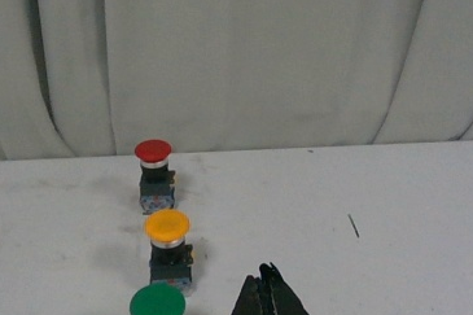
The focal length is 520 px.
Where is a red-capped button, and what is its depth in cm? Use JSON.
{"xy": [152, 151], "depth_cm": 52.5}
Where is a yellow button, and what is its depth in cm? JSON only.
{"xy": [166, 227], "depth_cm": 42.1}
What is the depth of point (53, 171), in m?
0.64
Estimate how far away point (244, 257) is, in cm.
49.8
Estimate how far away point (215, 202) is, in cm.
57.2
